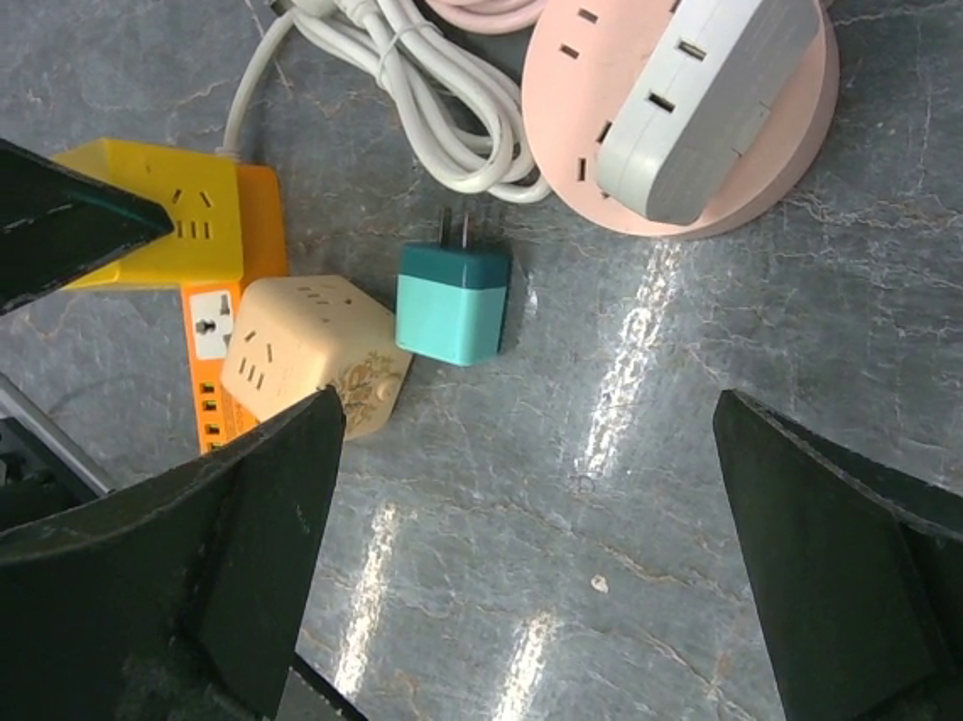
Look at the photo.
Considering the white adapter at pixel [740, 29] and the beige cube socket at pixel [310, 333], the object closer to the gripper's fingertips is the white adapter.
In the photo, the pink round socket at pixel [602, 21] appears, relative to the beige cube socket at pixel [310, 333], more to the right.
In image terms, the vertical direction the pink round socket at pixel [602, 21] must move to reach the beige cube socket at pixel [310, 333] is down.
The teal plug, as compared with the pink round socket at pixel [602, 21], is found further to the left in the image.
Vertical direction in the photo, the pink round socket at pixel [602, 21] to the teal plug: down.
Distance to the camera of the white adapter, compared with the teal plug: closer.
